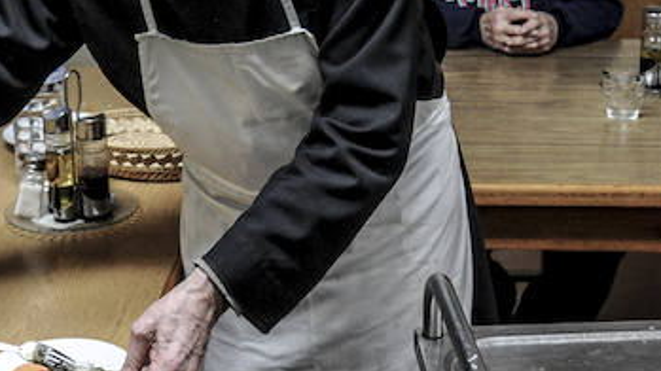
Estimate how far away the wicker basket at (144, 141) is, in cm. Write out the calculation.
Endpoints: (109, 149), (179, 149)
Real span ≈ 12.1 cm
Apparent span = 179 − 109 = 70 px
Focal length ≈ 1370 px
Depth = focal length × real span / apparent span = 1370 × 12.1 / 70 = 236.8 cm
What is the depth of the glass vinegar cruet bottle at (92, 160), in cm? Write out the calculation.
Endpoints: (91, 112), (97, 220)
Real span ≈ 17.2 cm
Apparent span = √((97 − 91)² + (220 − 112)²) = 108 px
Depth = focal length × real span / apparent span = 1370 × 17.2 / 108 = 218.2 cm
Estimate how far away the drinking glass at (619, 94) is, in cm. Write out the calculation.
Endpoints: (622, 70), (622, 121)
Real span ≈ 10.3 cm
Apparent span = 121 − 70 = 51 px
Depth = focal length × real span / apparent span = 1370 × 10.3 / 51 = 276.7 cm
